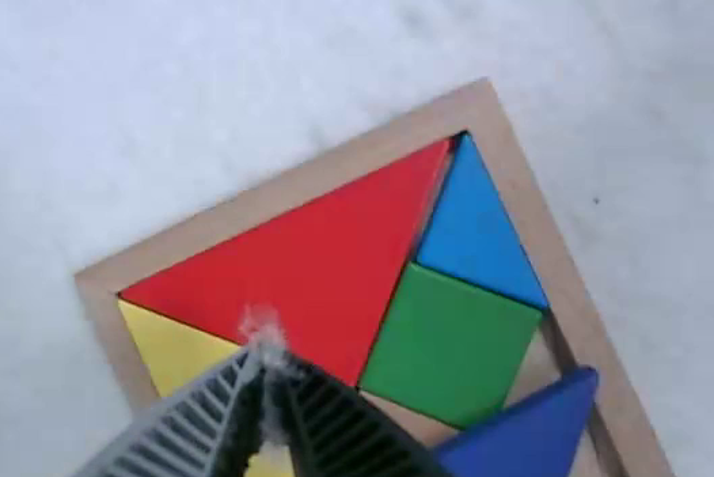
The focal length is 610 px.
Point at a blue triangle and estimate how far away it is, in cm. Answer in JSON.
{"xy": [512, 460], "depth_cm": 14.8}
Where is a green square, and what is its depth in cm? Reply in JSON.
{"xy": [452, 343], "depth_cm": 15.1}
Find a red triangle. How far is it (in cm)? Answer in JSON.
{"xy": [322, 262], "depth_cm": 15.6}
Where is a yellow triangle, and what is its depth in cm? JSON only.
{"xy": [177, 351], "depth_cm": 16.3}
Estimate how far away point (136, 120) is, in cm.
17.0
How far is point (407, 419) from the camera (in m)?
0.155
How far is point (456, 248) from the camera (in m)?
0.150
